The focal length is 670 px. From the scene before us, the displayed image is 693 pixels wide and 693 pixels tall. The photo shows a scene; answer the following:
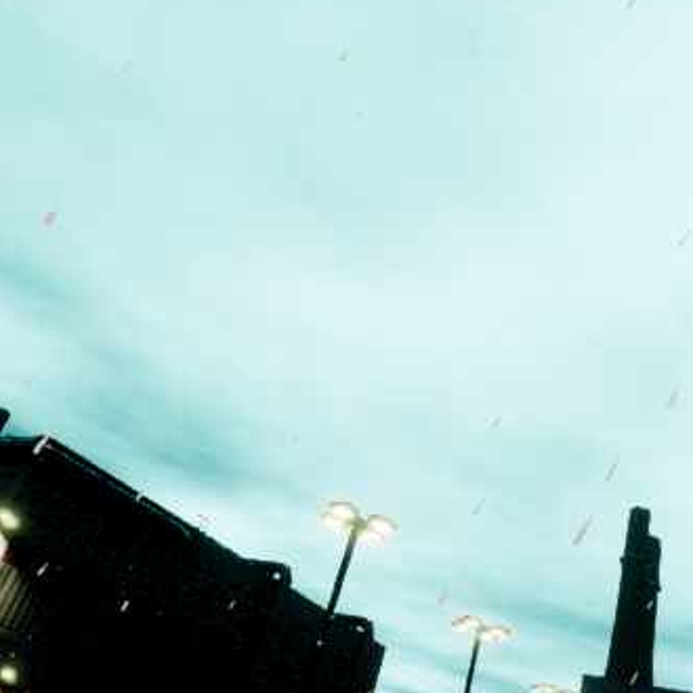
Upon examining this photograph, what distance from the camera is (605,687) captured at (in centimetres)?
3216

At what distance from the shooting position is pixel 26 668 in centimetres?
3602

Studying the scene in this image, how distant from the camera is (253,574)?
166 ft

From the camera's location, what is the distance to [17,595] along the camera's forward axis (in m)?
36.3
